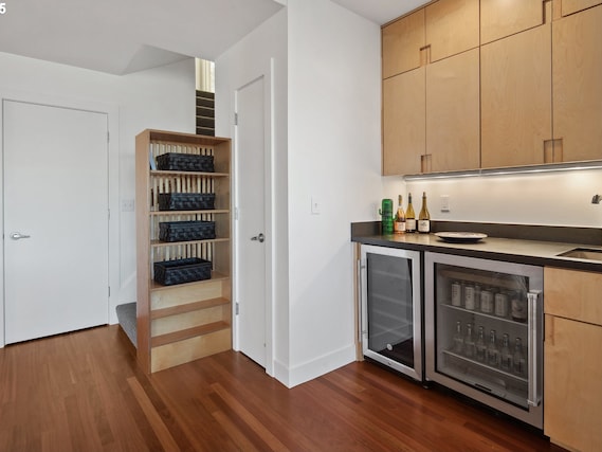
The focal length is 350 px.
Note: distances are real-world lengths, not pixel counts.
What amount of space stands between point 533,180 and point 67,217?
147 inches

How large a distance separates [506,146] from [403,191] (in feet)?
3.10

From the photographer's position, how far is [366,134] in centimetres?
266

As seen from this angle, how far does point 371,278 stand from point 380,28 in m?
1.92

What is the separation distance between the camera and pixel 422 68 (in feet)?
8.07

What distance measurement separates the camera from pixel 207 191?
2.98 m

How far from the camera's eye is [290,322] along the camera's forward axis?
2.24 m

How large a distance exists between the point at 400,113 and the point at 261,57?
108cm

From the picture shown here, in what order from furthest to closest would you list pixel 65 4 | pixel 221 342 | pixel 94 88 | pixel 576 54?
pixel 94 88
pixel 221 342
pixel 65 4
pixel 576 54

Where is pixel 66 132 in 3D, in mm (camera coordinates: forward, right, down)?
(3146, -2127, -842)

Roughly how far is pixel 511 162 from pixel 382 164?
3.03 feet

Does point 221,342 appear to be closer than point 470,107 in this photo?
No

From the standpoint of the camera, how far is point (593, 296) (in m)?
1.50

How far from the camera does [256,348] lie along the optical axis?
2.59 metres

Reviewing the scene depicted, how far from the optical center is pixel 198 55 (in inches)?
114

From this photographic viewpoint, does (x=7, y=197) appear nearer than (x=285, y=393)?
No

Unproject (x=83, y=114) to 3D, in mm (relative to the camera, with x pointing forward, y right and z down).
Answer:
(3226, -2022, -1030)

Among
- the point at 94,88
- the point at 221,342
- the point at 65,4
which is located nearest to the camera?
the point at 65,4

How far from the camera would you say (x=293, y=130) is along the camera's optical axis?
222 cm

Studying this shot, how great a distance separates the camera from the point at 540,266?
166 centimetres

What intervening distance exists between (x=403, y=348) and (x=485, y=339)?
1.68 ft

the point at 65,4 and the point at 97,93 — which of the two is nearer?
the point at 65,4

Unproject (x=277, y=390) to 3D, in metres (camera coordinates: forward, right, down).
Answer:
(2.19, -0.15, 1.02)
